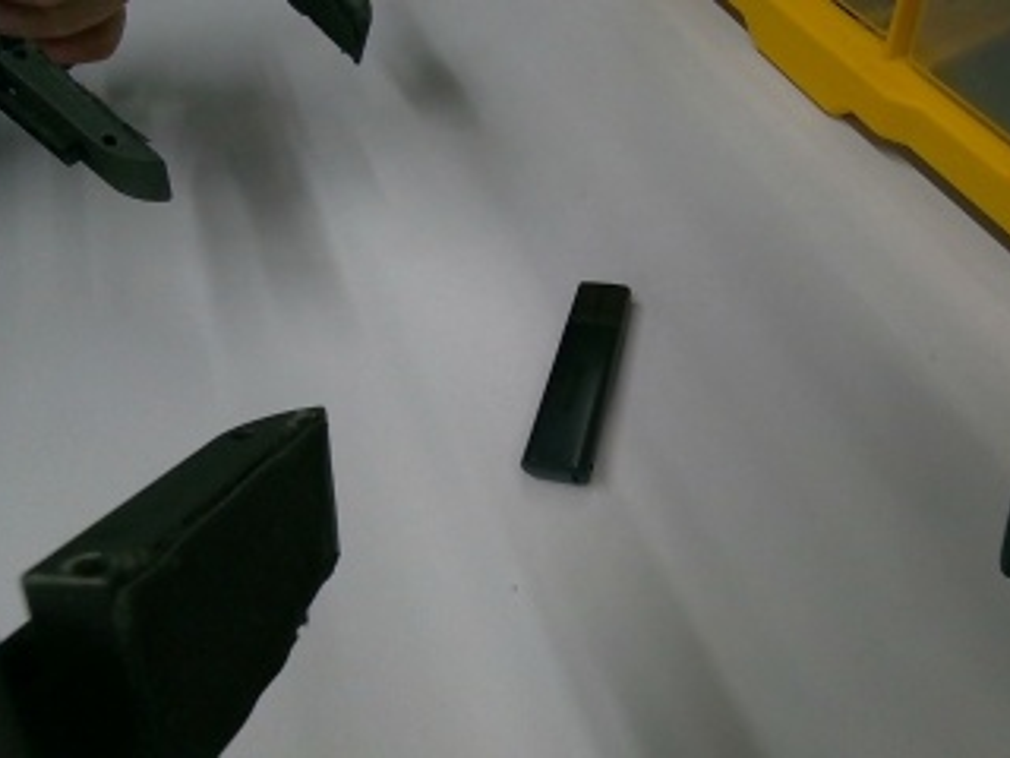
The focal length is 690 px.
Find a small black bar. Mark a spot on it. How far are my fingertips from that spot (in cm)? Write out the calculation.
Where the fingertips would meet: at (652, 418), depth ~ 11.2 cm
Small black bar: at (563, 434), depth ~ 18.0 cm
Forward = object depth - fingertip depth = 18.0 - 11.2 = 6.8 cm
Right of the fingertips ~ -1.8 cm
Down from the fingertips ~ 0.8 cm
Total distance = sqrt(forward**2 + right**2 + down**2) = sqrt(6.8**2 + (-1.8)**2 + 0.8**2) = 7.1 cm
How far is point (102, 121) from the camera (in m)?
0.174
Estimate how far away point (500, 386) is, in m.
0.201
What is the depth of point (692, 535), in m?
0.171
